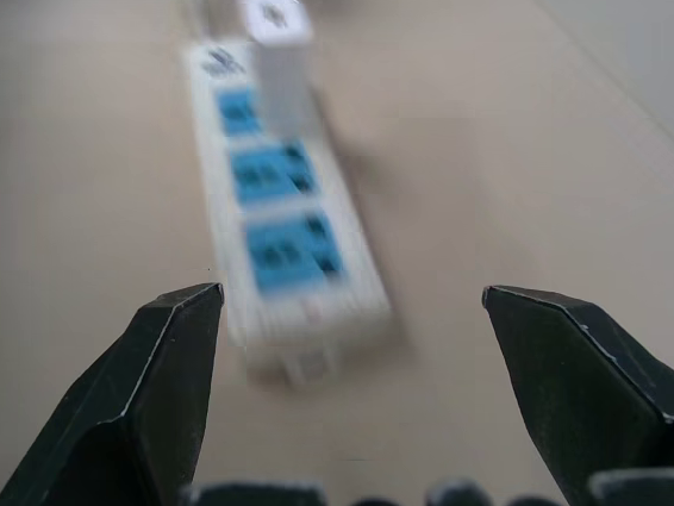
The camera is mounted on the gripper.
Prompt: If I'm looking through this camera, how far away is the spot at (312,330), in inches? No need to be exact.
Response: approx. 7 inches

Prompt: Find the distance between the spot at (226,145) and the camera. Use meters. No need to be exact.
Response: approx. 0.21 meters

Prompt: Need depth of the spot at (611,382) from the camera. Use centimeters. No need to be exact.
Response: approx. 7 centimeters

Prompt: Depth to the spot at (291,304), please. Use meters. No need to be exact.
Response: approx. 0.17 meters

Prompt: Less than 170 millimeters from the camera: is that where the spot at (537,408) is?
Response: yes

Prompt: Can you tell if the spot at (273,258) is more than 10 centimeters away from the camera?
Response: yes

